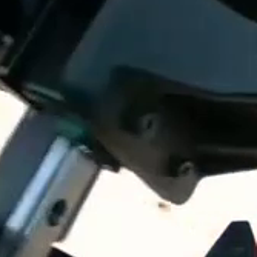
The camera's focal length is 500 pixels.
- depth reading for the spot at pixel (44, 220): 106 mm
- viewer distance to the spot at pixel (91, 254): 269 mm
- the spot at pixel (157, 159) distance from lens: 107 mm
- viewer distance to the spot at pixel (46, 51): 101 mm
- the spot at pixel (179, 202) depth from viewpoint: 123 mm
- line length the spot at pixel (136, 105) to the spot at pixel (157, 159): 18 mm
- depth to the spot at pixel (136, 105): 94 mm
- the spot at pixel (233, 130) depth from viewpoint: 110 mm
